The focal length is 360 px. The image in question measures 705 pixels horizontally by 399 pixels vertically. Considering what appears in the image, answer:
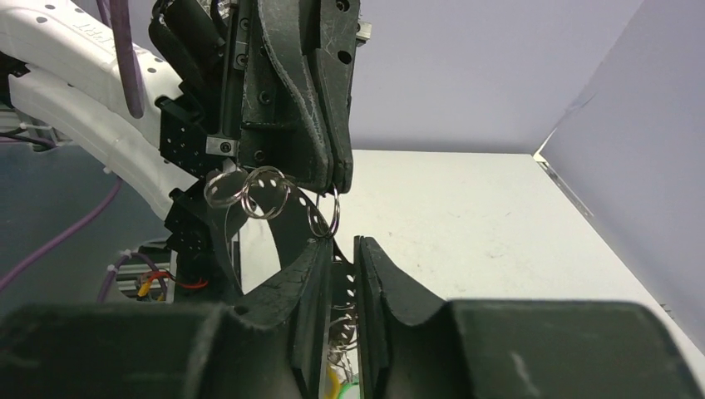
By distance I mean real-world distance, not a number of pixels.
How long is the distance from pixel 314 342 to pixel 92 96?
1.142ft

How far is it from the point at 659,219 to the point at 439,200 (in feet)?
1.346

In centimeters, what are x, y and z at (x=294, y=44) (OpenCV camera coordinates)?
(-2.5, -7.1, 16.4)

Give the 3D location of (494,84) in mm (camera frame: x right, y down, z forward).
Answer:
(297, -236, 738)

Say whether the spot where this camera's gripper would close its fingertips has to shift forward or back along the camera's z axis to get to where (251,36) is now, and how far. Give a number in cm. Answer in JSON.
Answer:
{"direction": "forward", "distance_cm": 2.7}

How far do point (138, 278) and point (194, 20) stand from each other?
0.344m

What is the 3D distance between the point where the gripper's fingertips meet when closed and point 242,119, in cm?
8.1

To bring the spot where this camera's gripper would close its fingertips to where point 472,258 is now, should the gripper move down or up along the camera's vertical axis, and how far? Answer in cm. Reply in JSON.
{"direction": "down", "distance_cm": 8.3}

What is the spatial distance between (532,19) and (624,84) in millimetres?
251

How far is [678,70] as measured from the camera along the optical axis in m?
0.628

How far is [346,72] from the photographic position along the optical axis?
0.173 m

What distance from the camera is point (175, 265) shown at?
0.474 m

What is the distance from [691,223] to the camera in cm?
62.0

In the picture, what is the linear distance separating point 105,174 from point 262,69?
0.506 meters

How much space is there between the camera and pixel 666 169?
654 mm

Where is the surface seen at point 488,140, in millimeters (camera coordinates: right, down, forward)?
(328, -140, 854)

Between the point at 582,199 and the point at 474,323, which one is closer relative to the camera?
the point at 474,323

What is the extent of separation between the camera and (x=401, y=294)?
84 mm

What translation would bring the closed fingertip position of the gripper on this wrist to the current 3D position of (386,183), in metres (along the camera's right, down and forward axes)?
(0.073, -0.049, 0.552)

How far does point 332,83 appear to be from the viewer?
161 millimetres

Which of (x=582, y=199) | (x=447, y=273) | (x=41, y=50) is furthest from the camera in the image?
(x=582, y=199)

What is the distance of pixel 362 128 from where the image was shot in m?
0.746

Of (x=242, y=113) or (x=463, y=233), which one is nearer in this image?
(x=242, y=113)

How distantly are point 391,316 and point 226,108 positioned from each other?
0.540ft

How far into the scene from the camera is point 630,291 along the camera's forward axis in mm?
639

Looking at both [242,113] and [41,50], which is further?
[41,50]

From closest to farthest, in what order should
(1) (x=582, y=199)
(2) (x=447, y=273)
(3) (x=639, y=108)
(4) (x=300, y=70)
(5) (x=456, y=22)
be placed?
(4) (x=300, y=70)
(2) (x=447, y=273)
(5) (x=456, y=22)
(3) (x=639, y=108)
(1) (x=582, y=199)
